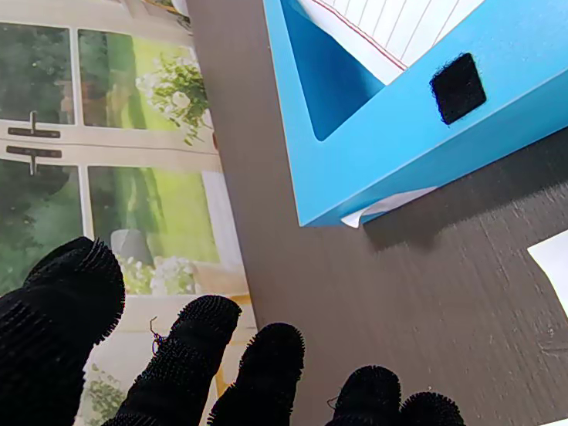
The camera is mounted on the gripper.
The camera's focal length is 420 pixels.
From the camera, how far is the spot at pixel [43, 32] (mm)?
619
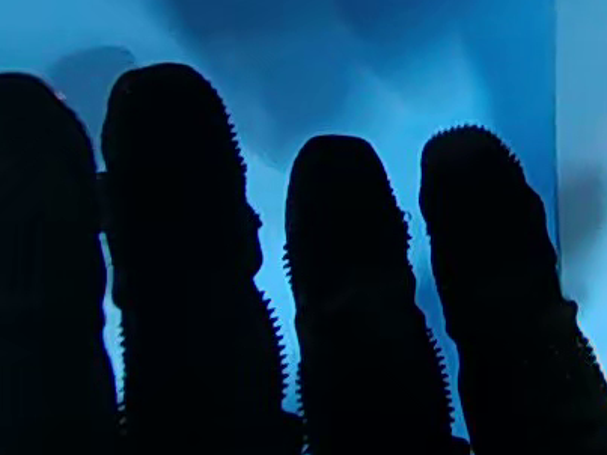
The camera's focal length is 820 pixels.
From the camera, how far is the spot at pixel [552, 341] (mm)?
106
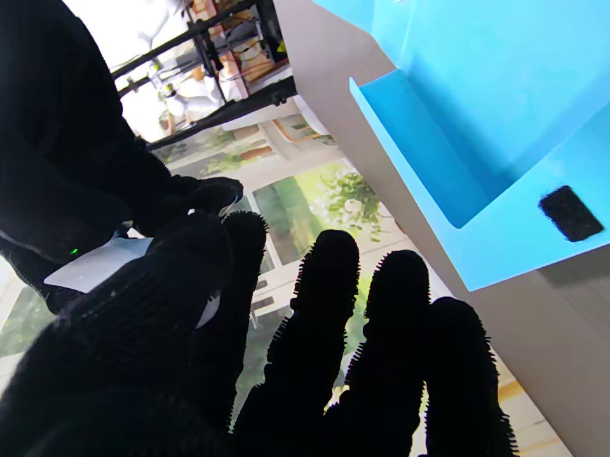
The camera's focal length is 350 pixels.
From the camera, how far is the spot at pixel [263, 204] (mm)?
671
